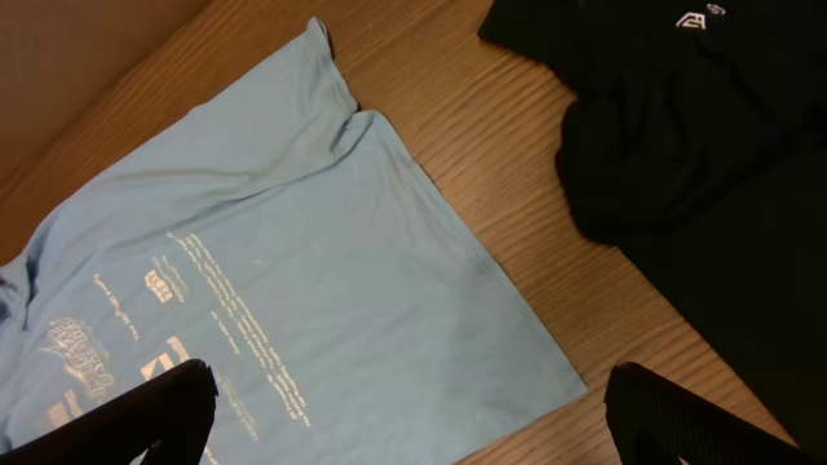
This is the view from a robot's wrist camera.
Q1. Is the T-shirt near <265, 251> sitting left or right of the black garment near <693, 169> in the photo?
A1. Left

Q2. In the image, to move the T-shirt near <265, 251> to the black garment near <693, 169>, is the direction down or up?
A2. Up

